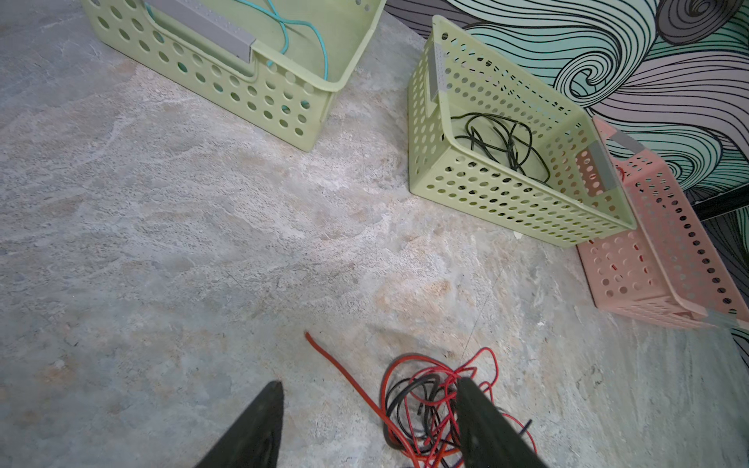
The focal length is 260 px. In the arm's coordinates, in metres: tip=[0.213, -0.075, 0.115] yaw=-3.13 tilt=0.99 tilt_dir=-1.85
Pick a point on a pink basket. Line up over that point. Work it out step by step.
Pink basket: at (659, 278)
Spot straight below the gripper: (306, 383)
Error right in the picture ≈ 0.388 m
Error up in the picture ≈ 0.102 m
Picture right, in the arm's axes = (cos(yaw), sin(yaw)) = (cos(-3.13), sin(-3.13)) = (-1.000, -0.012)
Picture up, in the arm's axes = (-sin(yaw), cos(yaw)) = (0.012, -1.000)
Move = error right × picture right + error up × picture up = 0.388 × (-1.000, -0.012) + 0.102 × (0.012, -1.000) = (-0.387, -0.107) m
Goal = tip + move = (0.213, -0.075) + (-0.387, -0.107) = (-0.174, -0.182) m
Distance to move = √((-0.387)² + (-0.107)²) = 0.402 m
Lined up already (within 0.02 m)? 0.402 ≥ 0.02, so no
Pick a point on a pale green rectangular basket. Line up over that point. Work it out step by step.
Pale green rectangular basket: at (464, 78)
Spot straight below the gripper: (306, 383)
Error right in the picture ≈ 0.182 m
Error up in the picture ≈ 0.370 m
Picture right, in the arm's axes = (cos(yaw), sin(yaw)) = (cos(-3.13), sin(-3.13)) = (-1.000, -0.012)
Picture up, in the arm's axes = (-sin(yaw), cos(yaw)) = (0.012, -1.000)
Move = error right × picture right + error up × picture up = 0.182 × (-1.000, -0.012) + 0.370 × (0.012, -1.000) = (-0.178, -0.372) m
Goal = tip + move = (0.213, -0.075) + (-0.178, -0.372) = (0.035, -0.447) m
Distance to move = √((-0.178)² + (-0.372)²) = 0.412 m
Lined up already (within 0.02 m)? 0.412 ≥ 0.02, so no
